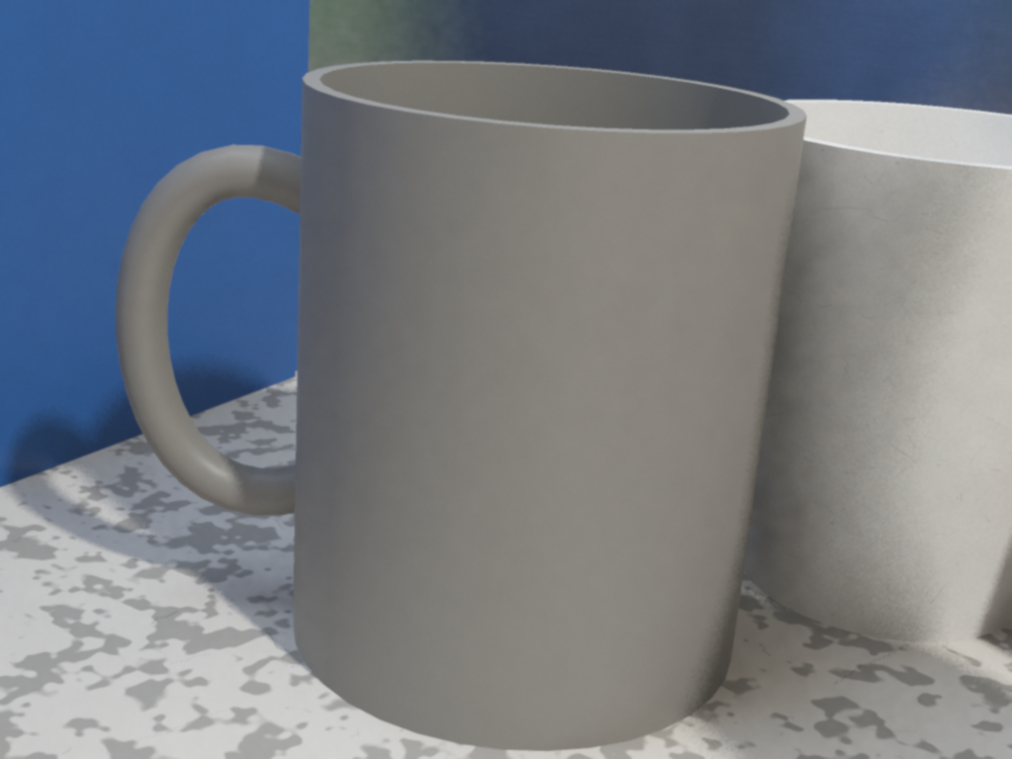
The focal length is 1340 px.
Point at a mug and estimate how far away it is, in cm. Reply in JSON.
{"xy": [504, 384], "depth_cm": 21.7}
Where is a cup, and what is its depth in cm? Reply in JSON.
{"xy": [892, 379], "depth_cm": 26.2}
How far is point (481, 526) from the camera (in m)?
0.226
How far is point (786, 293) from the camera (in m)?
0.272
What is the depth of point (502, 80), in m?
0.287
